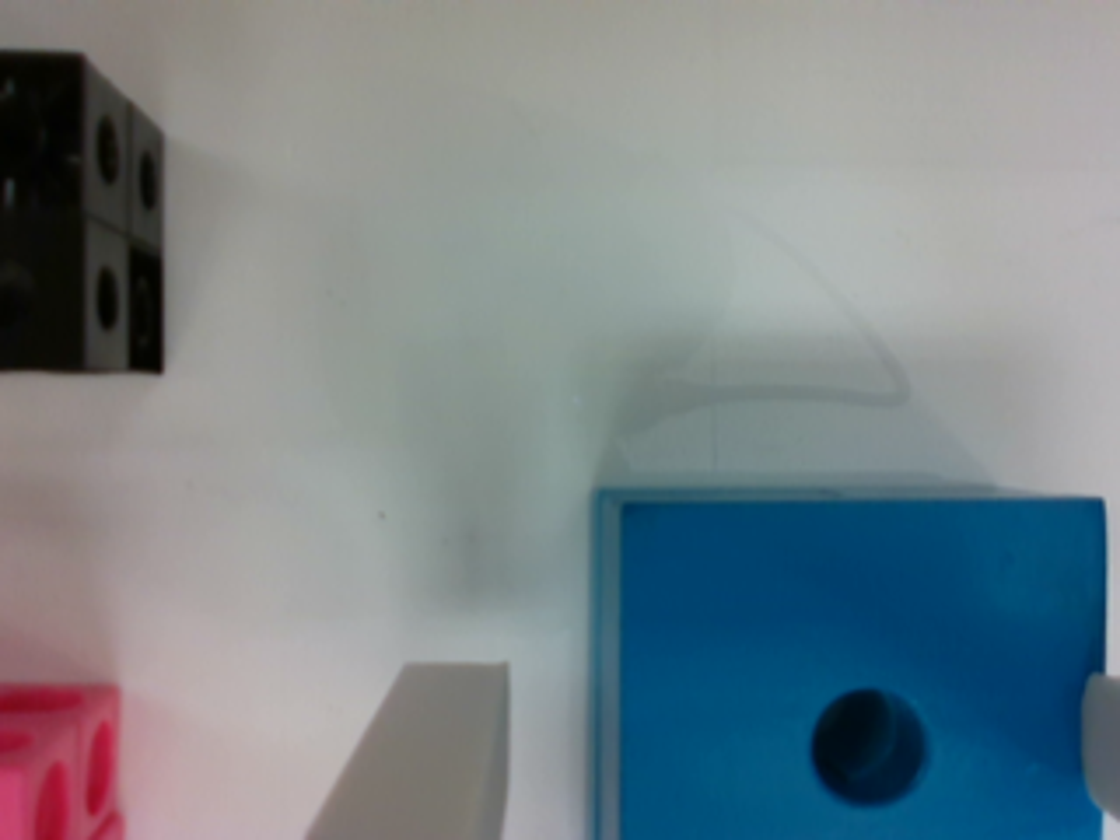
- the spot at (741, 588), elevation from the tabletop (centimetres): 2.8
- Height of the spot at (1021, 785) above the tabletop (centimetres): 2.8
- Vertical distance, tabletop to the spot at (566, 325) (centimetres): 0.0
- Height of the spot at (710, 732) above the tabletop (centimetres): 2.8
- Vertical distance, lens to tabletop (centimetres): 17.1
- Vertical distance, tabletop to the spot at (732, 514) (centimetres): 2.8
